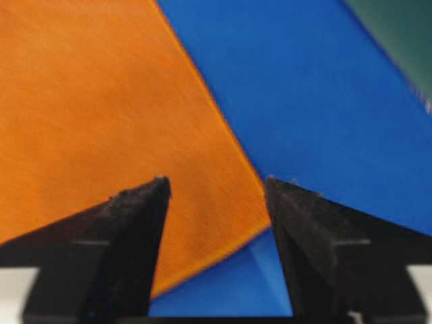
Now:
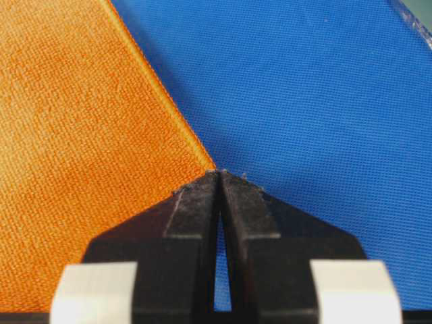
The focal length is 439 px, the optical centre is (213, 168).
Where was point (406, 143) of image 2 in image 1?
[402, 172]
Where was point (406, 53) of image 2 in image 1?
[406, 109]
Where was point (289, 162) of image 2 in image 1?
[319, 179]
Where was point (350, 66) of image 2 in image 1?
[365, 115]
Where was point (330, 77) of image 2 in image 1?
[350, 123]
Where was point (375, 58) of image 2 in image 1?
[384, 111]
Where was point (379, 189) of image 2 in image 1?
[381, 202]
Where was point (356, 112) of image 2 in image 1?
[368, 148]
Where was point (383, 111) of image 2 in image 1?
[387, 148]
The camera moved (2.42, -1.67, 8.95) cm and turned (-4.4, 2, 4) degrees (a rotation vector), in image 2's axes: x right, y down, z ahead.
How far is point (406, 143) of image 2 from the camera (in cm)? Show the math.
In image 1: (402, 172)
Lens distortion: small
Corrected for the turn = (402, 172) rotated by (4.4, -2, -4) degrees = (383, 126)
Shift in x = 383 - 406 = -23 px
Pixels from centre = 383 - 213 = 170 px
Depth = (focal length * move right - pixels from centre * move ahead) / shift = (439 * 2.42 - 170 * 8.95) / (-23) = (1062.38 - 1521.5) / (-23) = -459.12 / (-23) = 20.0 cm
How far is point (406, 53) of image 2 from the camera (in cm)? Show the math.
In image 1: (406, 109)
Lens distortion: small
Corrected for the turn = (406, 109) rotated by (4.4, -2, -4) degrees = (385, 63)
Shift in x = 385 - 406 = -21 px
Pixels from centre = 385 - 213 = 172 px
Depth = (focal length * move right - pixels from centre * move ahead) / shift = (439 * 2.42 - 172 * 8.95) / (-21) = (1062.38 - 1539.4) / (-21) = -477.02 / (-21) = 22.7 cm
